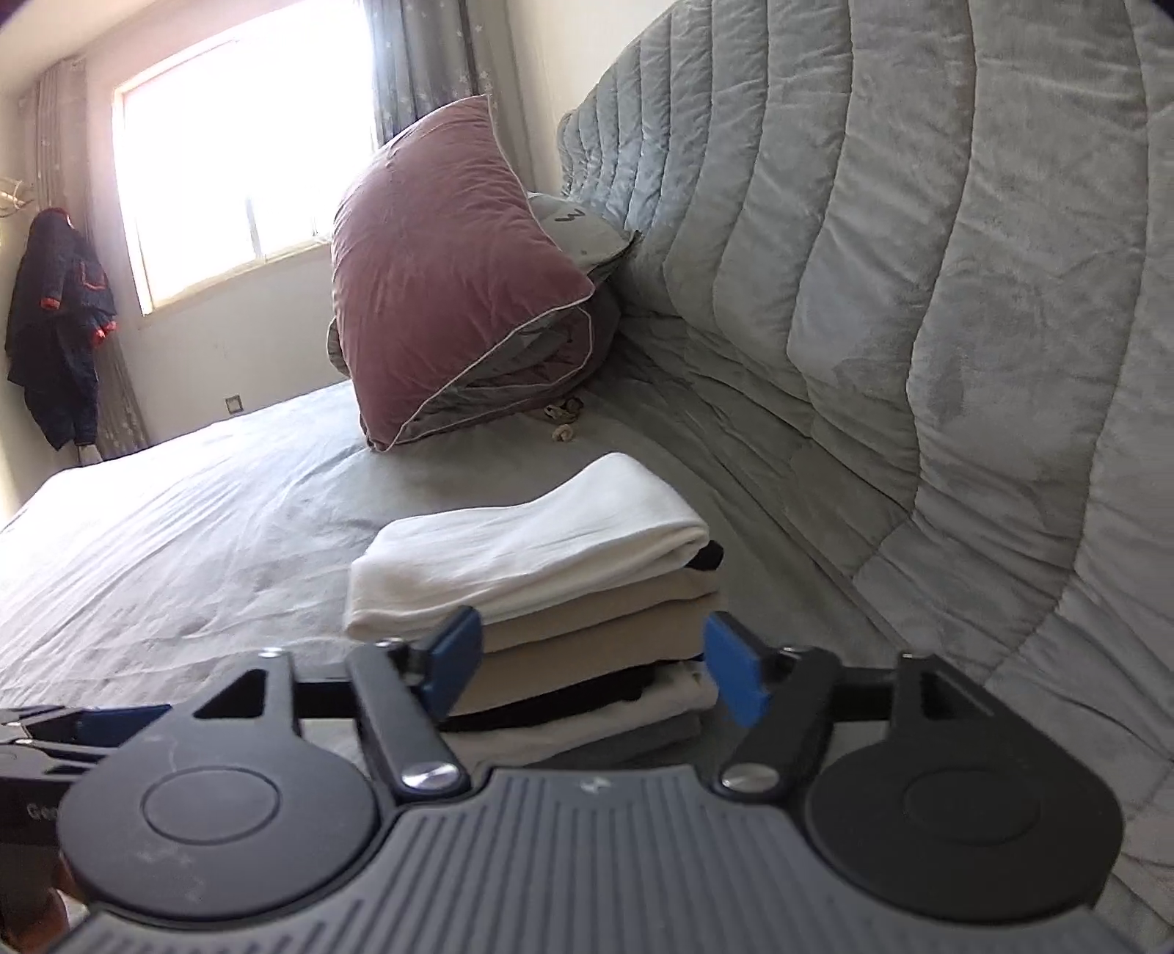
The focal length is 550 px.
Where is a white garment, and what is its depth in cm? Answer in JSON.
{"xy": [613, 528], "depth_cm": 27.0}
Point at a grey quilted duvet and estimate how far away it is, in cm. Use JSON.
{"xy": [899, 276], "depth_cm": 31.2}
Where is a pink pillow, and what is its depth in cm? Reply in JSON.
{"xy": [446, 266], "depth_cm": 65.1}
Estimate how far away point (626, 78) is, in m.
0.803
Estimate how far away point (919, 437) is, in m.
0.320
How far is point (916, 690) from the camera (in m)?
0.069
